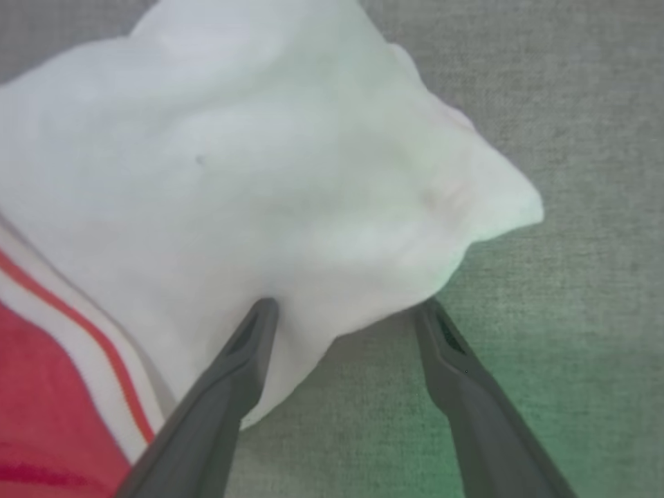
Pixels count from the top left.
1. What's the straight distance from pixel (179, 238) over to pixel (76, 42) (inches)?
3
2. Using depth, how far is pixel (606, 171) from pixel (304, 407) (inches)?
4
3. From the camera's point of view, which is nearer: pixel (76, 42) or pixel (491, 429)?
pixel (491, 429)
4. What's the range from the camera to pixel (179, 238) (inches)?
4
